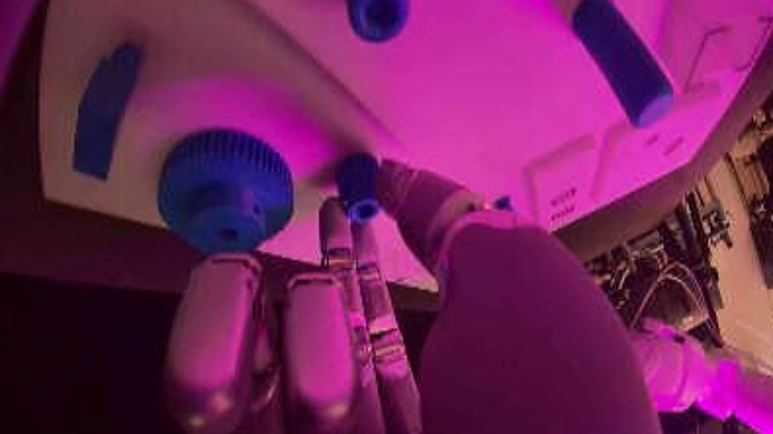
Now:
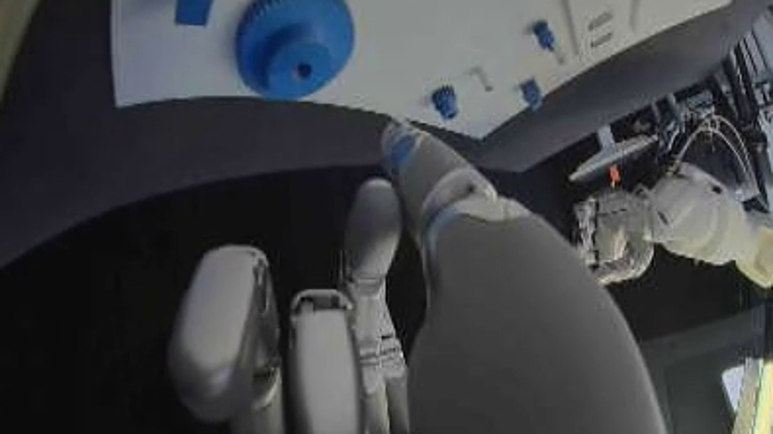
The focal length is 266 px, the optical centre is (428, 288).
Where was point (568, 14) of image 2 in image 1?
[532, 192]
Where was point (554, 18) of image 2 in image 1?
[517, 195]
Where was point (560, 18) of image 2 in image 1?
[523, 195]
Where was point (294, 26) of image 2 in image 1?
[220, 186]
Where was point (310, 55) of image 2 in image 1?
[236, 221]
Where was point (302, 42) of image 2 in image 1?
[225, 208]
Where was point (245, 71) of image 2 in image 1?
[168, 216]
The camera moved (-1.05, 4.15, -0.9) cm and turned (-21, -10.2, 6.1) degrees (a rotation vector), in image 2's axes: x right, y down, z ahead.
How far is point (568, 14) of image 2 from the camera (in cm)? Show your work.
Match in image 1: (532, 192)
Lens distortion: too large to triangulate
Depth ≈ 15.4 cm
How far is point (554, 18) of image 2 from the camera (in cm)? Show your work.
Match in image 1: (517, 195)
Lens distortion: too large to triangulate
Depth ≈ 15.9 cm
